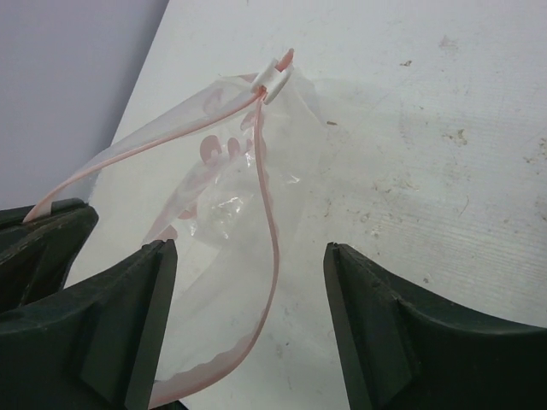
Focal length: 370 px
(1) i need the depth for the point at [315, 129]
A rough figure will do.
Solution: 407 millimeters.
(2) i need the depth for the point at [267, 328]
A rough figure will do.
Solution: 376 millimeters.
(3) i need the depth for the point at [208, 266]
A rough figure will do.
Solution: 435 millimeters.
